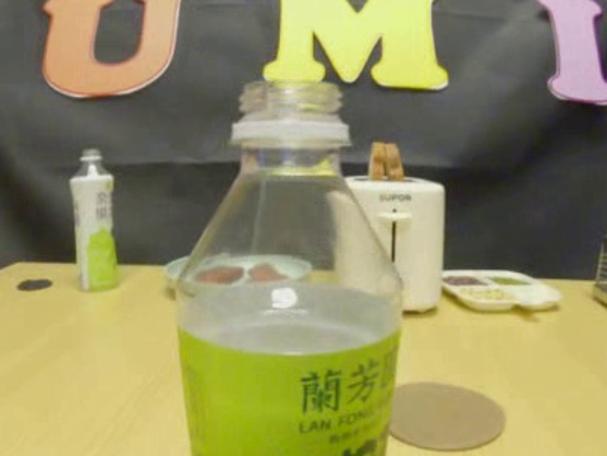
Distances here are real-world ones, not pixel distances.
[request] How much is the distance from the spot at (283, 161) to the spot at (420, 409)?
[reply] ~27 centimetres
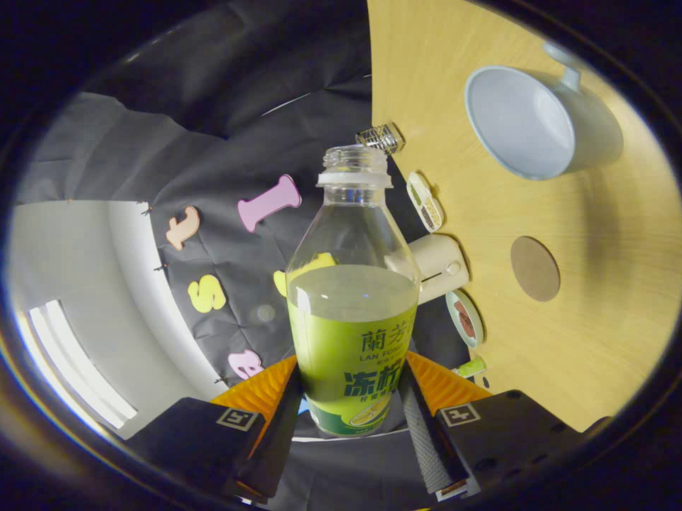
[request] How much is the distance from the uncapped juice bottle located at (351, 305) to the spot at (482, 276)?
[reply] ~56 centimetres
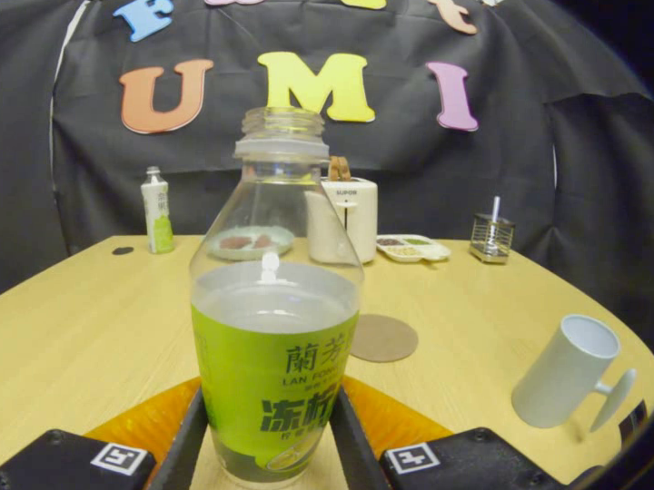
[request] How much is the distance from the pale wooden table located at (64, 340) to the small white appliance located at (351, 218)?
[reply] ~48 centimetres
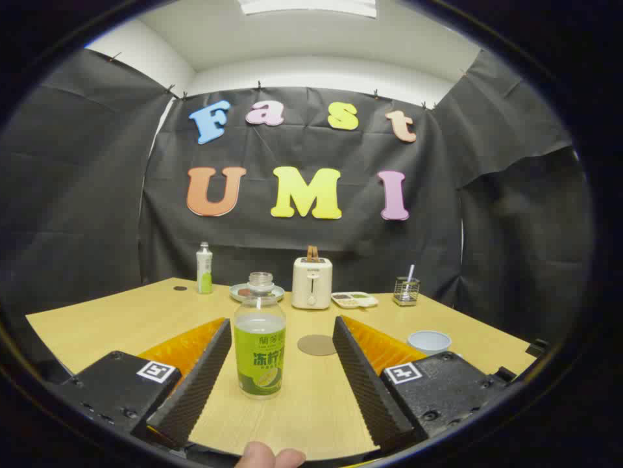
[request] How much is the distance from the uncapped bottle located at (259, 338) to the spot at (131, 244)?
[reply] ~96 centimetres
